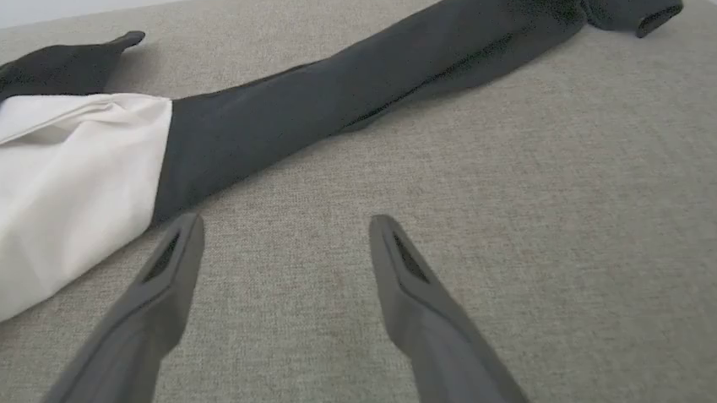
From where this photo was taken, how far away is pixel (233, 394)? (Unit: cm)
Seen from the camera, pixel (233, 394) lies at a depth of 14 cm.
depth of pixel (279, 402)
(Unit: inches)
The z-distance from the camera to pixel (279, 402) is 5 in.
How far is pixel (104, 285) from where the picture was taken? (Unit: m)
Pixel (104, 285) is at a depth of 0.15 m.
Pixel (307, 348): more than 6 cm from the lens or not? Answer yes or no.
Yes.
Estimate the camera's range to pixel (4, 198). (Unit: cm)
The distance between the lens and pixel (4, 198) is 15 cm.
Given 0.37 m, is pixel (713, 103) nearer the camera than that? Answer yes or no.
Yes.
